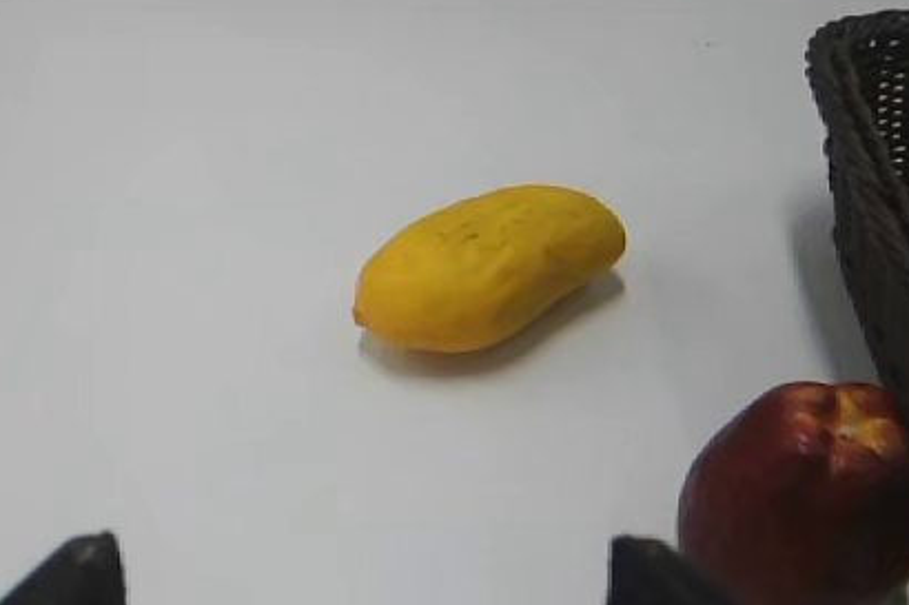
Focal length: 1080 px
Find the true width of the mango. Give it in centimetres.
Around 6.2 cm across.
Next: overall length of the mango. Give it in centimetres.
Estimated 11.9 cm.
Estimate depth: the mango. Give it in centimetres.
Close to 43.8 cm.
